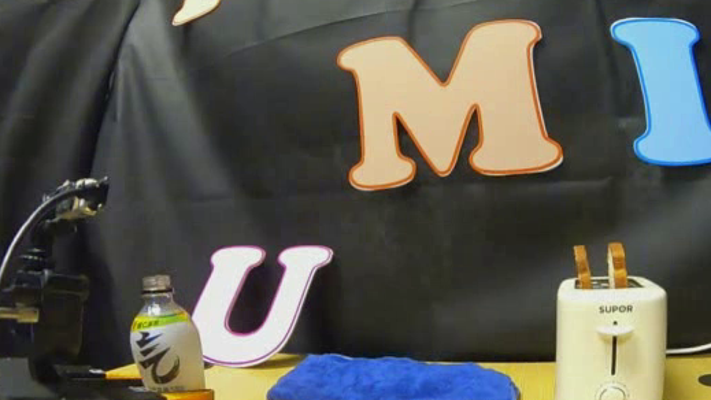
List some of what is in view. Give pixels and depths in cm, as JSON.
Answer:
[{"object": "white toaster", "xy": [610, 345], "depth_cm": 36.9}, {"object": "bottle", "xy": [166, 352], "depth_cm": 33.2}, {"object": "blue cloth", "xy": [395, 391], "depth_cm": 51.1}]

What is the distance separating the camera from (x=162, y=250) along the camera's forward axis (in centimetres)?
101.2

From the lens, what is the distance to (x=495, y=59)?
2.373ft

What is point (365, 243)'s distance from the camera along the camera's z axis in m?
0.81

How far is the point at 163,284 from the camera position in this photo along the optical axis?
371mm

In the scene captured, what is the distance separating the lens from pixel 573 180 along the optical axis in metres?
0.64

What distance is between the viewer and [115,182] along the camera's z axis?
110.1 centimetres

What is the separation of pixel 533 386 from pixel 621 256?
9.74 inches

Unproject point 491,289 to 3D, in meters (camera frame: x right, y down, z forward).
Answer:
(0.228, 0.170, 0.703)

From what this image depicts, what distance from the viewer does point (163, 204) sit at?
3.376 ft

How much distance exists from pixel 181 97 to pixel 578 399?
3.655 ft

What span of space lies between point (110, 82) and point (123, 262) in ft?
2.06

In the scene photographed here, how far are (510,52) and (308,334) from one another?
2.378ft

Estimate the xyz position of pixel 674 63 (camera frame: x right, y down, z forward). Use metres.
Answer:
(0.512, -0.290, 0.569)

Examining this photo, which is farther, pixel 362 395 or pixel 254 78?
pixel 254 78

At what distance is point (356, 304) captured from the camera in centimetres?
81.4

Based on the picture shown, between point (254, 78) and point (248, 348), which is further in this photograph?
point (254, 78)

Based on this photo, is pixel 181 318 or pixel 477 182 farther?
pixel 477 182
